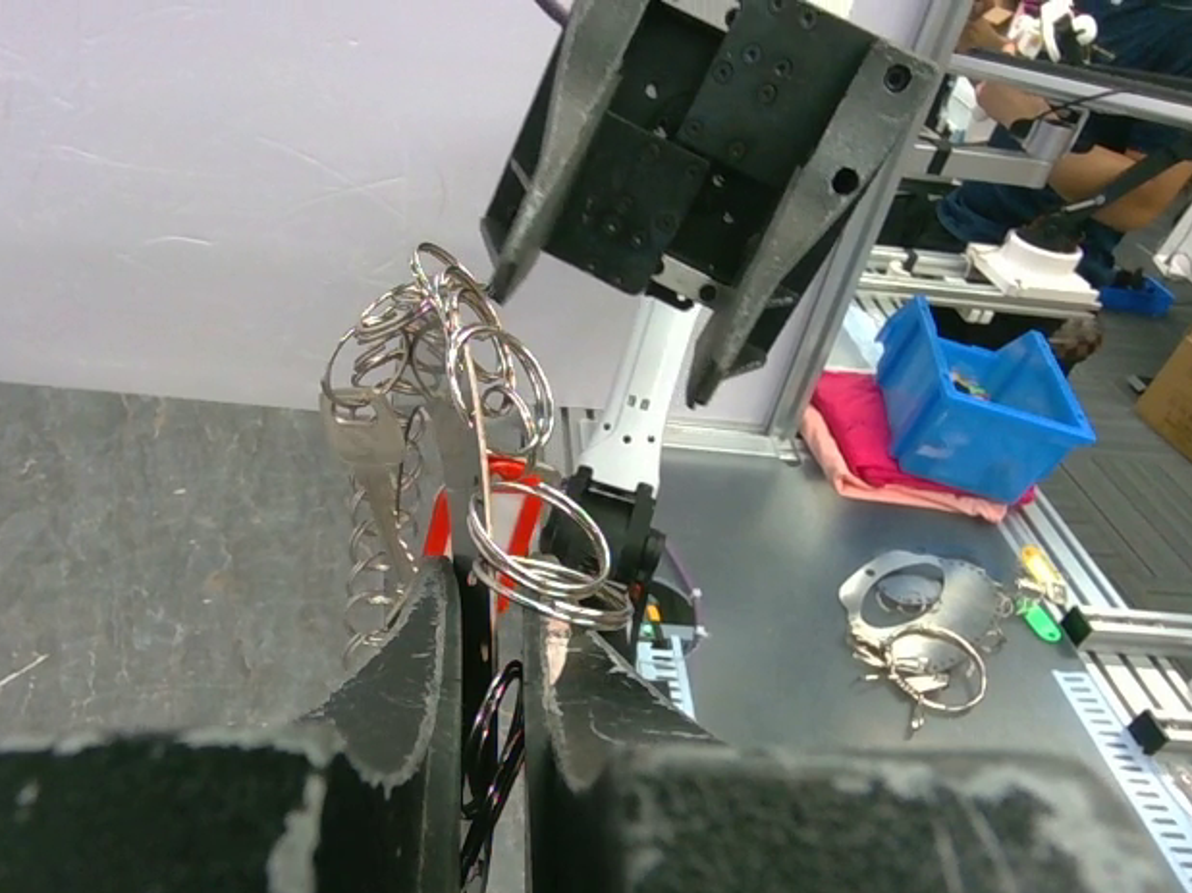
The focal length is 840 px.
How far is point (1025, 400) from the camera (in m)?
0.923
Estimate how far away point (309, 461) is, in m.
0.842
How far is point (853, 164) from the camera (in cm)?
23.5
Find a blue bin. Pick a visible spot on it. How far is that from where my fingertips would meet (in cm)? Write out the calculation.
Where the fingertips would meet: pixel (495, 570), depth ≈ 14.9 cm
Blue bin: pixel (984, 438), depth ≈ 84.2 cm
Ahead = object depth - fingertip depth = 84.2 - 14.9 = 69.3 cm
Right of the fingertips ≈ 48.7 cm
Down from the fingertips ≈ -4.6 cm
Distance = √(ahead² + right² + down²) = √(69.3² + 48.7² + (-4.6)²) = 84.8 cm
